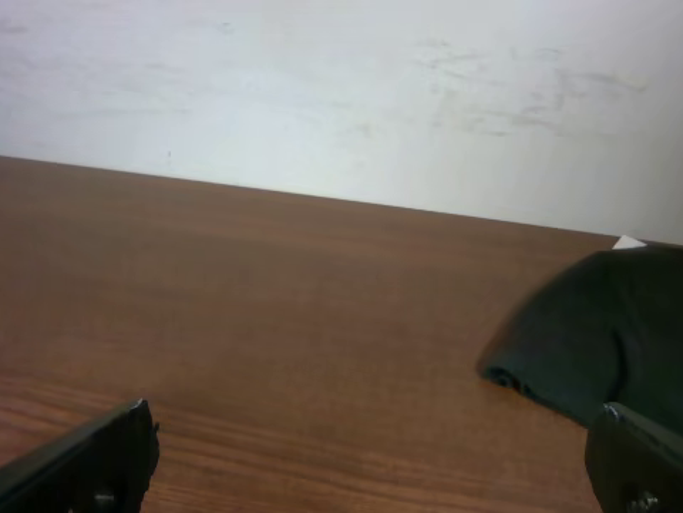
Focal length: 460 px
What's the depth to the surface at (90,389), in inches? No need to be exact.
It's roughly 13in from the lens.
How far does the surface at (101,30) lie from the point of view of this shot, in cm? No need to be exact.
The depth is 59cm.
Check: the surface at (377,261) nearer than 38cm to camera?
Nope.
